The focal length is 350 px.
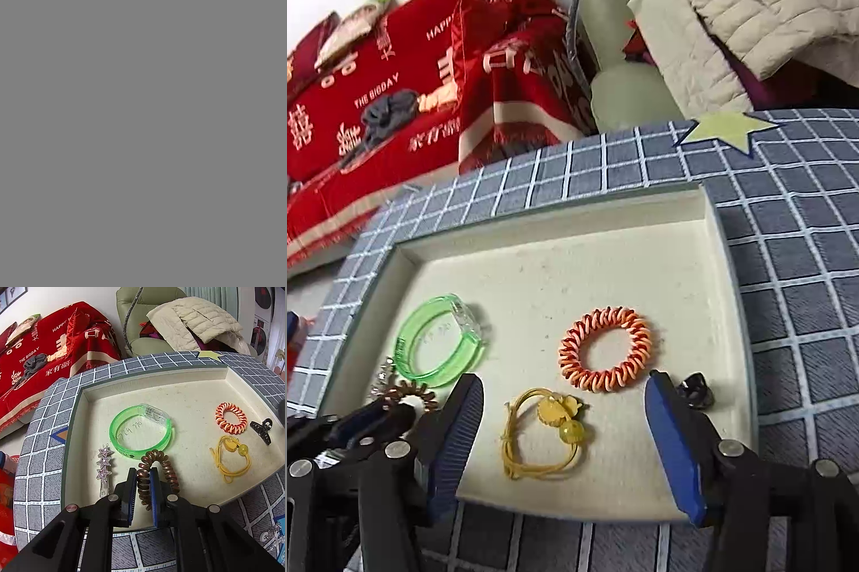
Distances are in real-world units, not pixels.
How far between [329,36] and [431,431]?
2.126 metres

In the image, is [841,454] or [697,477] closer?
[697,477]

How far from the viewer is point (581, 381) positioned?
0.625 ft

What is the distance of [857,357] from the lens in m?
0.151

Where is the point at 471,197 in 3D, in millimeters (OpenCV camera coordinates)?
(-119, -105, 391)

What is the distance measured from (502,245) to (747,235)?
0.202 meters

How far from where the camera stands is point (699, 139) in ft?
1.071

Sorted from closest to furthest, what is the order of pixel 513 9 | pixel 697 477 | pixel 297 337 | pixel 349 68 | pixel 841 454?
pixel 697 477
pixel 841 454
pixel 297 337
pixel 513 9
pixel 349 68

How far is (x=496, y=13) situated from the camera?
0.877 metres

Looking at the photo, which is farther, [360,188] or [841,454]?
[360,188]

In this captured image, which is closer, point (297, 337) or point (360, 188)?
point (297, 337)

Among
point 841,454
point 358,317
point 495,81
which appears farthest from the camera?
point 495,81

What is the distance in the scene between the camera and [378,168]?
102.0cm

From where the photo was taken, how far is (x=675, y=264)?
0.776ft

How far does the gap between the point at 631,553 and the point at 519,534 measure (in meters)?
0.062

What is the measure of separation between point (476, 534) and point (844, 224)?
33.1 cm

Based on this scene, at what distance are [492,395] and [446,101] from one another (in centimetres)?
129.2

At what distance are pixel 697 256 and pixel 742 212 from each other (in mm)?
61

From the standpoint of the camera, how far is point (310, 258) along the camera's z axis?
53.53 inches

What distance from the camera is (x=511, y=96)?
77.4cm

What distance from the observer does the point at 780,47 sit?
362 millimetres

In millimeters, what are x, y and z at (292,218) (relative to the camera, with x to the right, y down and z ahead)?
(-1290, -324, 1206)

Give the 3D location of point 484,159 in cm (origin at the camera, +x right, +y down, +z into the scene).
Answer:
(-23.9, -34.4, 88.0)
